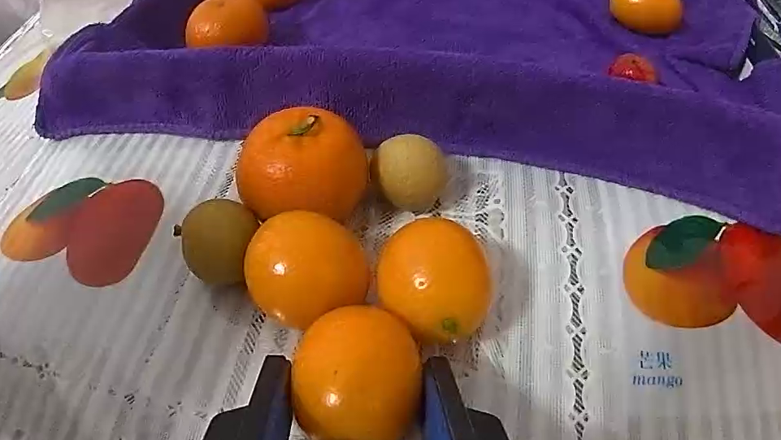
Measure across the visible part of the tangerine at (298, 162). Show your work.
Actual size ≈ 4.1 cm
Edge pixels: (237, 161), (370, 165)
Apparent size = √((370 − 237)² + (165 − 161)²) = 133 px
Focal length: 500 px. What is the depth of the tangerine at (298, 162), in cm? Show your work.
Distance from the camera = focal length × actual size ÷ apparent size = 500 × 4.1 ÷ 133 = 15.4 cm
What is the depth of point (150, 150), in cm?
20.6
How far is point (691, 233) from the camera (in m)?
0.148
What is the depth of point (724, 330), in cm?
12.5
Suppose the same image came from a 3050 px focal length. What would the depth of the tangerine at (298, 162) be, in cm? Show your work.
Distance from the camera = focal length × actual size ÷ apparent size = 3050 × 4.1 ÷ 133 = 94.0 cm
